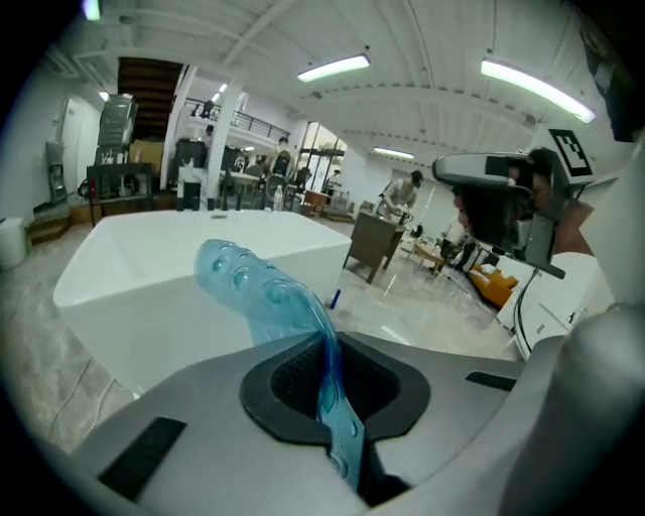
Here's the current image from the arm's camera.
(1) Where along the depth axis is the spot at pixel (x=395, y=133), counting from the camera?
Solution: About 3021 mm
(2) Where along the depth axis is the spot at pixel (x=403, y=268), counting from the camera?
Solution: About 2689 mm
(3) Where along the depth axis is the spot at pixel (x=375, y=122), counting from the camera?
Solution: About 2842 mm
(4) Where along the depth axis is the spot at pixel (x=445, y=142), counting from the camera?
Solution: About 2360 mm
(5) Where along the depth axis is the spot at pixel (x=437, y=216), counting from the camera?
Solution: About 4574 mm
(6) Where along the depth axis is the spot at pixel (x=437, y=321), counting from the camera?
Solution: About 1430 mm
